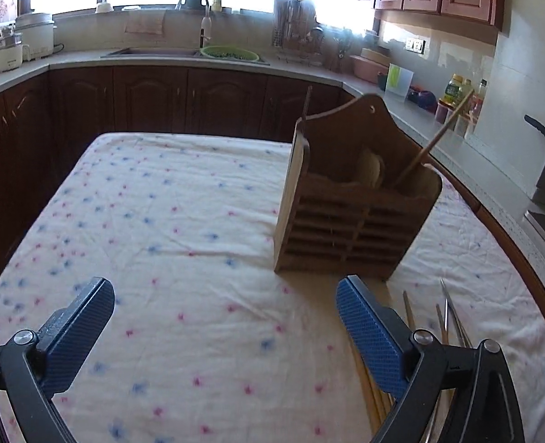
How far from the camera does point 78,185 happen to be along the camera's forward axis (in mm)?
331

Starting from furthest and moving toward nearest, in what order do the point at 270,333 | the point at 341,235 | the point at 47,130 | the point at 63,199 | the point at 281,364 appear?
1. the point at 47,130
2. the point at 63,199
3. the point at 341,235
4. the point at 270,333
5. the point at 281,364

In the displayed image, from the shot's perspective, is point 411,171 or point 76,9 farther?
point 76,9

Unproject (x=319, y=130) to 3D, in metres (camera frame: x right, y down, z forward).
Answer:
(0.048, -0.088, 0.265)

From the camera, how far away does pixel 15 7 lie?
0.898m

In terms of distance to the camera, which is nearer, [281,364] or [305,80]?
[281,364]

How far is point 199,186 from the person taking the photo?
39.0 cm

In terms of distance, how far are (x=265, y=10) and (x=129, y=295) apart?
1.926 metres

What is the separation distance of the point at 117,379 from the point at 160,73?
48.48 inches

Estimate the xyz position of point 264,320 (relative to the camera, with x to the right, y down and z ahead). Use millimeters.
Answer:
(-5, 90, 248)

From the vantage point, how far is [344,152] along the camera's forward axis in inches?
10.90

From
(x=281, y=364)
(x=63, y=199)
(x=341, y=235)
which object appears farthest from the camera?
(x=63, y=199)

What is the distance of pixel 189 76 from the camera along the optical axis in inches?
42.85

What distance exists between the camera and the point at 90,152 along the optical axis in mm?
400

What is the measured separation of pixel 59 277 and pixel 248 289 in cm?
19.1

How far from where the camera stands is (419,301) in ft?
0.984

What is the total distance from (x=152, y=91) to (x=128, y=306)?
1167 mm

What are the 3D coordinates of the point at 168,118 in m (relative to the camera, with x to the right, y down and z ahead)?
(-0.476, -0.481, 1.194)

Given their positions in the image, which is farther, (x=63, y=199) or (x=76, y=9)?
(x=76, y=9)

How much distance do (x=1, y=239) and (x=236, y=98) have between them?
3.974 ft

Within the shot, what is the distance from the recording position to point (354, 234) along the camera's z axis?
0.885ft

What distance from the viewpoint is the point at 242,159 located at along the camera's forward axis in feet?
1.550

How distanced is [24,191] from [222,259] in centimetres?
119.6
